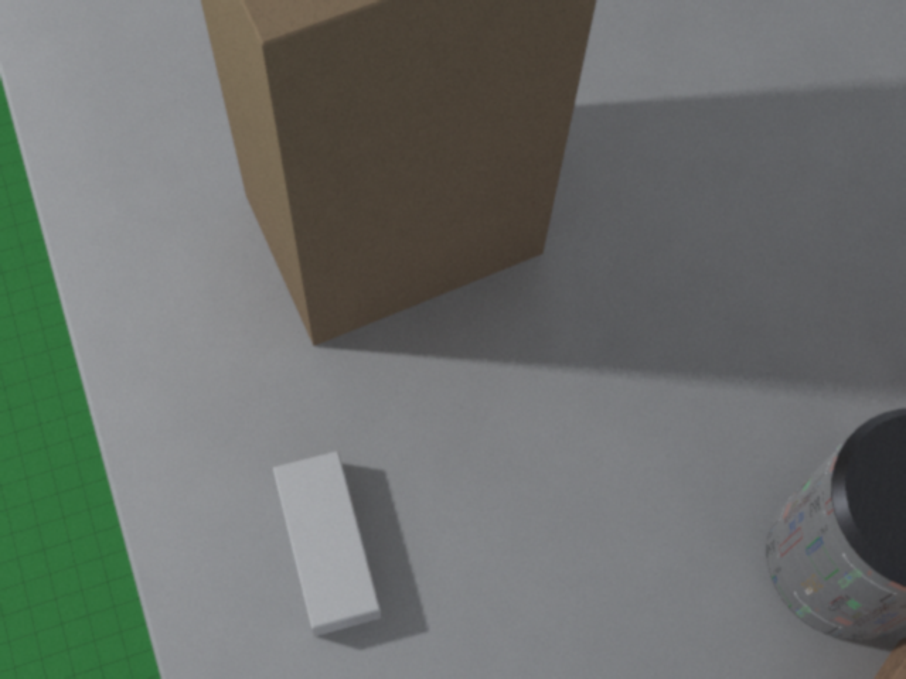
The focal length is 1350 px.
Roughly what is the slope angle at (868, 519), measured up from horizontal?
About 0°.

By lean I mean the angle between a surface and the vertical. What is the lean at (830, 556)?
About 0°.

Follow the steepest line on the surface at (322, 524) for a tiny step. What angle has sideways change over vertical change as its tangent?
About 90°.

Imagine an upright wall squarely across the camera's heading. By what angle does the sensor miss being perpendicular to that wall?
About 22°.

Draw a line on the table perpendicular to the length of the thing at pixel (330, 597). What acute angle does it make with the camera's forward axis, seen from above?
About 74°.

